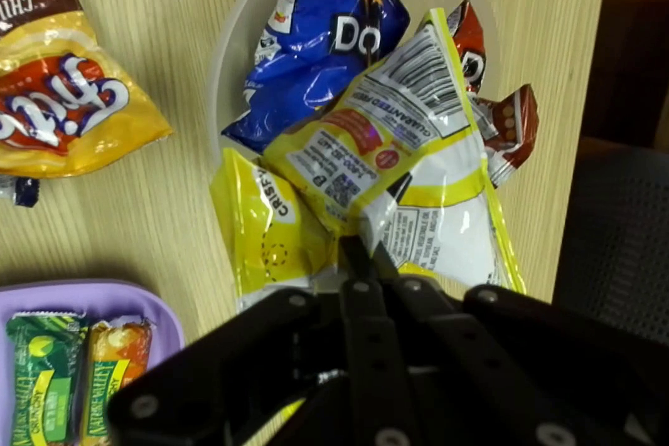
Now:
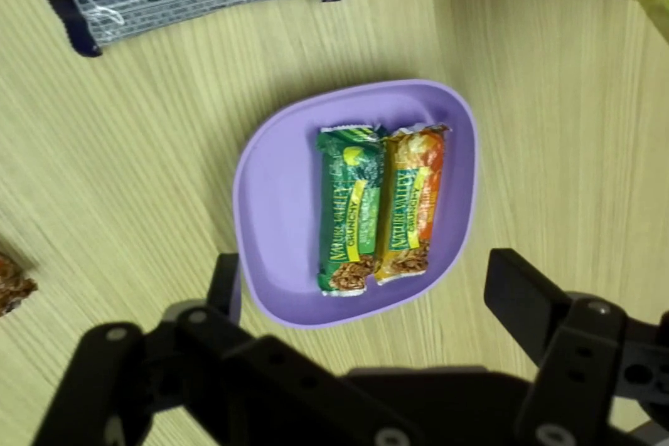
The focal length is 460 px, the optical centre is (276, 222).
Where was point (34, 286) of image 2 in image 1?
out of view
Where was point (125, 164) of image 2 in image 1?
out of view
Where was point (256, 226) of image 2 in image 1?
out of view
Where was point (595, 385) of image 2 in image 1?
on the gripper
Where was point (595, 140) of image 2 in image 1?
hidden
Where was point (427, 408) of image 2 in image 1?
on the gripper
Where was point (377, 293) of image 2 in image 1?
out of view
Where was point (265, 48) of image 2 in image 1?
out of view
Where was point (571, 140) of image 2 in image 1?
hidden
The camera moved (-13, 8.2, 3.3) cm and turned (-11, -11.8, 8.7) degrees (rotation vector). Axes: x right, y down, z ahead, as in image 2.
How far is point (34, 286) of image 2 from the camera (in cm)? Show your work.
In image 1: out of view, so can't triangulate
Depth by eye ≈ 30.7 cm
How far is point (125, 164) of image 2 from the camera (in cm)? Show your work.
In image 1: out of view, so can't triangulate
Depth by eye ≈ 29.3 cm
